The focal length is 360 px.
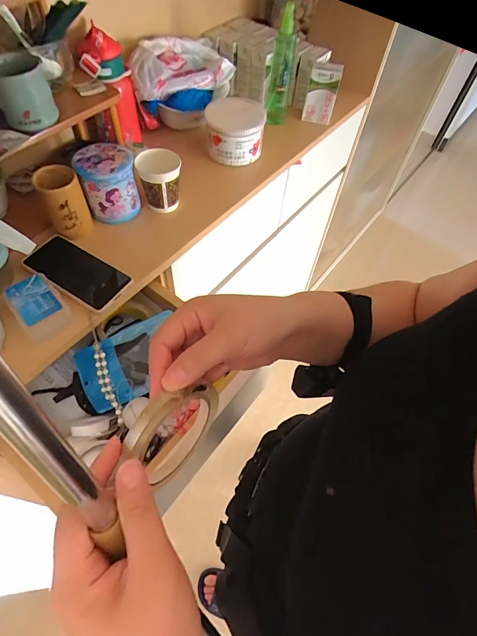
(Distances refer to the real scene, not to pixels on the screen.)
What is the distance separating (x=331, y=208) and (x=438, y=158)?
5.298ft

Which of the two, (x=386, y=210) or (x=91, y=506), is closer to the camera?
(x=91, y=506)

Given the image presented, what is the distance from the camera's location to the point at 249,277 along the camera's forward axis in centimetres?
135.9

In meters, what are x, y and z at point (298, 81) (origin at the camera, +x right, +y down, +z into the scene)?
(0.129, -0.505, 0.777)

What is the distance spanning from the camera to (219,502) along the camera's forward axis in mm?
1248

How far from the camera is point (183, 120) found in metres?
0.76

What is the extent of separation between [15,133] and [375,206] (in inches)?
70.78

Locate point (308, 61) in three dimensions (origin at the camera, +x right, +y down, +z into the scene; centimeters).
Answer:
(14.5, -52.9, 74.9)

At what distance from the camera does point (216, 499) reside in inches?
49.14

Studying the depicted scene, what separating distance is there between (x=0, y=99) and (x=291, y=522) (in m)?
0.62

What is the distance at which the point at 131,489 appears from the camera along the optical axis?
226mm

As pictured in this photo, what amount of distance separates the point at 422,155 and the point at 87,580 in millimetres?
2565

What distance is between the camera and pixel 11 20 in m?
0.44

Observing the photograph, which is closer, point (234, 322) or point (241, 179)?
point (234, 322)

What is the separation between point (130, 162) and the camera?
0.57 m

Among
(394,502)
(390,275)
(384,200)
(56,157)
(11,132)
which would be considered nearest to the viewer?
(394,502)

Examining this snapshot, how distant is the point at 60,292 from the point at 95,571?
1.293 feet

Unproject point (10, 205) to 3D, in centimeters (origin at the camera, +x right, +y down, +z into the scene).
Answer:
(-36.9, -18.3, 58.8)

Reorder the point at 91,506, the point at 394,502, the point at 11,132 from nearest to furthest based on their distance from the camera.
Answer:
the point at 91,506 < the point at 394,502 < the point at 11,132

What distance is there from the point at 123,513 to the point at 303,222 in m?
1.13

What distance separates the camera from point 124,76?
0.64 m

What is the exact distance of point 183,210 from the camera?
68.7 cm

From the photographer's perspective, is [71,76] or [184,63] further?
[184,63]
